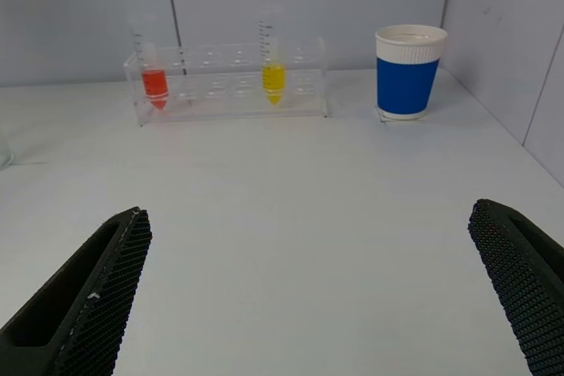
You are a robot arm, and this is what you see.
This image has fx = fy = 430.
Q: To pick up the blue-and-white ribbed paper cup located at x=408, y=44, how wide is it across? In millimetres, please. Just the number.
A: 63
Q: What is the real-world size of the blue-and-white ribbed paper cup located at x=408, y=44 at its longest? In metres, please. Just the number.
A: 0.108
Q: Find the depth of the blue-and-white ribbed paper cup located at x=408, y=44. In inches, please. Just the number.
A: 17.3
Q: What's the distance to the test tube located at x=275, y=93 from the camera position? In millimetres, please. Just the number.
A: 513
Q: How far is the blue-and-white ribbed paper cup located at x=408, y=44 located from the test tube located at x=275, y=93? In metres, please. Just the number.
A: 0.159
